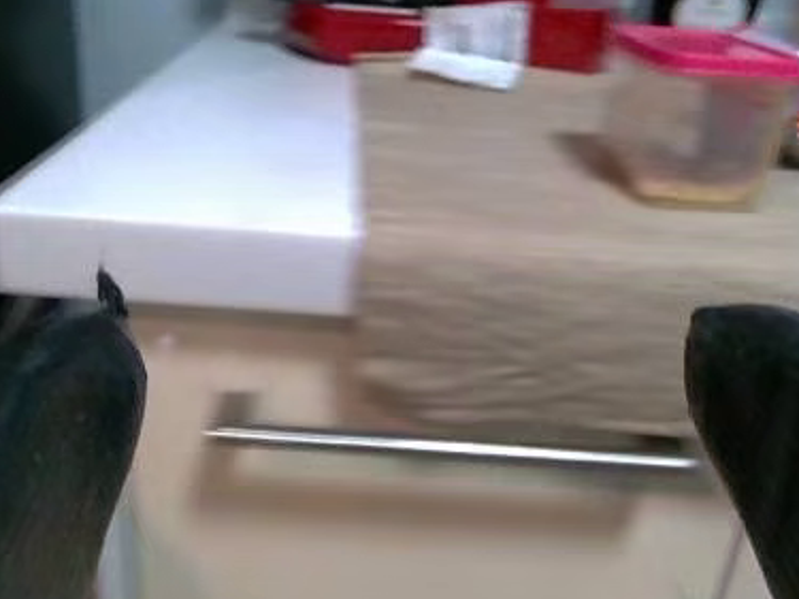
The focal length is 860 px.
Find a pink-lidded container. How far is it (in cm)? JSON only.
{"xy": [699, 107], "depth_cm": 35.5}
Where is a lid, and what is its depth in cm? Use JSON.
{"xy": [680, 50], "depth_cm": 36.3}
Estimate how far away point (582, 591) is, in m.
0.408
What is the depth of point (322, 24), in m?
0.630
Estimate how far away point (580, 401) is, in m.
0.342
